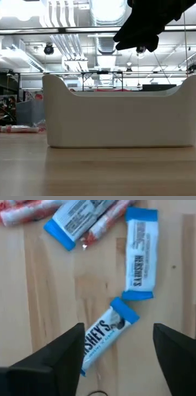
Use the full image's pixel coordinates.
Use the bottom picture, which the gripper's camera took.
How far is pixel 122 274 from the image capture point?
18.6 cm

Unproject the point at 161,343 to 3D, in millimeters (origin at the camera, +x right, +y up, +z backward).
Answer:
(34, -24, -92)

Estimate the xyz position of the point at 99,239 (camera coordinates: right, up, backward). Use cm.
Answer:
(0.2, 5.8, -17.6)

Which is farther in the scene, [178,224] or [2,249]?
[178,224]

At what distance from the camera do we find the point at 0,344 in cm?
17.7

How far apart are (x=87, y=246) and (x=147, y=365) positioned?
15.1cm

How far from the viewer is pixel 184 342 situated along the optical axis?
76 millimetres

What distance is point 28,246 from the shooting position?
170mm

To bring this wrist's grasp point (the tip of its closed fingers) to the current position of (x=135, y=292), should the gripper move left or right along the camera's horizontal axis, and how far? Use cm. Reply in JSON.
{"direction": "right", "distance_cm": 2.5}

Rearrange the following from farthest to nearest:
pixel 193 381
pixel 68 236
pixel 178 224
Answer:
1. pixel 178 224
2. pixel 68 236
3. pixel 193 381

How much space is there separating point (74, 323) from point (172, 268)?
123 mm

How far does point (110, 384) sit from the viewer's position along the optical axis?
0.655ft

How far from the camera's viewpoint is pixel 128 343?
7.75 inches

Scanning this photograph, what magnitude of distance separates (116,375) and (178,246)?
0.161 m

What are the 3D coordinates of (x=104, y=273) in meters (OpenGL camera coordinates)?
(0.007, 0.026, -0.183)

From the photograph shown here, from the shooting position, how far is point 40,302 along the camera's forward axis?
178 mm

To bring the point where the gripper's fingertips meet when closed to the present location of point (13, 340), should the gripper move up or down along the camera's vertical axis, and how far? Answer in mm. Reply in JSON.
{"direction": "down", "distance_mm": 23}

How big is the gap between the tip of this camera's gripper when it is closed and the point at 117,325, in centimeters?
7.7

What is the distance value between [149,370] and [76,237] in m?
0.168

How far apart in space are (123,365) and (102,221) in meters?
0.155

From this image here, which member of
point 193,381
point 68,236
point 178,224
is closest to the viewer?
point 193,381

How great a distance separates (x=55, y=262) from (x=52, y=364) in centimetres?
13.2

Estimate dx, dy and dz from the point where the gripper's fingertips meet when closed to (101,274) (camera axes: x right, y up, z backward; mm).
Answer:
(-11, 45, -74)

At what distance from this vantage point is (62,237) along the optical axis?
0.545 ft

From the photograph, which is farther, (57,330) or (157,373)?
(157,373)

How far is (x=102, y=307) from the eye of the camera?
18.8 cm

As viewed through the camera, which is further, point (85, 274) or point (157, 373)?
point (157, 373)
